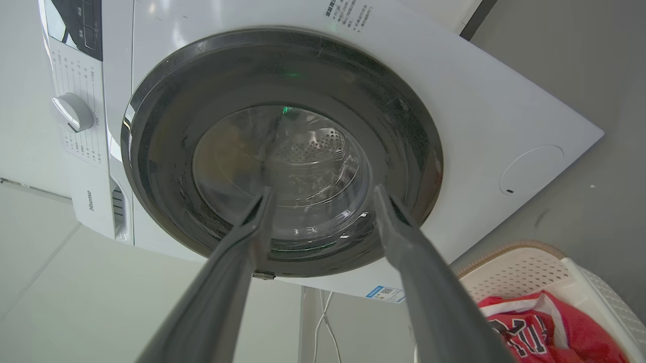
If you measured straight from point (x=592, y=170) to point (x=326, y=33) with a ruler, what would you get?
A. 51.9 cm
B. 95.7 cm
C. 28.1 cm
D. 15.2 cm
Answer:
A
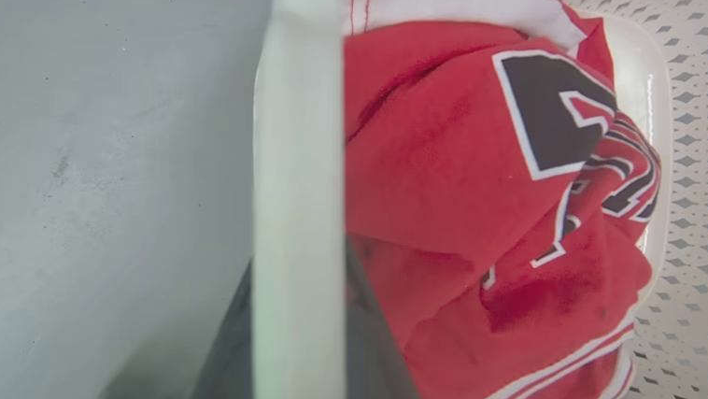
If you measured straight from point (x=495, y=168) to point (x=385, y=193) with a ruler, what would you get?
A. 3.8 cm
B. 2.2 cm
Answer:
A
